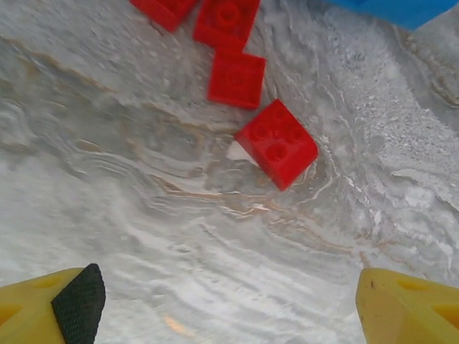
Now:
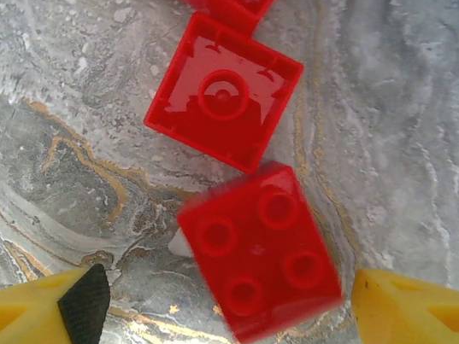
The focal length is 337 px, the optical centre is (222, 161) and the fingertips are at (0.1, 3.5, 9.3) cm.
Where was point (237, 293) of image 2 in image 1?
[274, 152]
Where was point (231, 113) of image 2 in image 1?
[241, 84]
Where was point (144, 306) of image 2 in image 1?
[223, 190]
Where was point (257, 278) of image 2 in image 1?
[281, 143]
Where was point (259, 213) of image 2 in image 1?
[274, 118]
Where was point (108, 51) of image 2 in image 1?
[176, 73]
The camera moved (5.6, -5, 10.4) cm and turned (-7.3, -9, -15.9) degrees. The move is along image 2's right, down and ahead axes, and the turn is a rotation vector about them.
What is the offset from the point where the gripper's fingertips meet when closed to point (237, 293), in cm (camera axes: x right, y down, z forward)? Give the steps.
In image 1: (274, 152)
Lens distortion: small
Corrected for the turn = (274, 152) rotated by (7.3, 9, 15.9) degrees = (337, 131)
Shift in y = 131 - 293 = -162 px
Pixels from centre = 131 - 161 = -30 px
Depth = (focal length * move down - pixels from centre * move ahead) / shift = (337 * (-5) - (-30) * 10.4) / (-162) = (-1685 - (-312)) / (-162) = -1373 / (-162) = 8.5 cm
Right of the camera = (x - centre x) * depth / focal length = (237 - 222) * 8.5 / 337 = 0.4 cm
Down from the camera = (y - centre y) * depth / focal length = (293 - 161) * 8.5 / 337 = 3.3 cm
From the fingertips = (right, down, depth) - fingertips = (0.4, 3.3, 8.5) - (0.1, 3.5, 9.3) = (0.3, -0.2, -0.8) cm
Between the fingers? yes
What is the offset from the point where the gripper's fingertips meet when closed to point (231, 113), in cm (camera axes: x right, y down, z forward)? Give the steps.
In image 1: (241, 84)
Lens distortion: small
Corrected for the turn = (241, 84) rotated by (7.3, 9, 15.9) degrees = (324, 51)
Shift in x = 324 - 231 = 93 px
Pixels from centre = 324 - 222 = 102 px
Depth = (focal length * move right - pixels from centre * move ahead) / shift = (337 * 5.6 - 102 * 10.4) / 93 = (1887.2 - 1060.8) / 93 = 826.4 / 93 = 8.9 cm
Right of the camera = (x - centre x) * depth / focal length = (231 - 222) * 8.9 / 337 = 0.2 cm
Down from the camera = (y - centre y) * depth / focal length = (113 - 161) * 8.9 / 337 = -1.3 cm
From the fingertips = (right, down, depth) - fingertips = (0.2, -1.3, 8.9) - (0.1, 3.5, 9.3) = (0.1, -4.8, -0.4) cm
Between the fingers? no
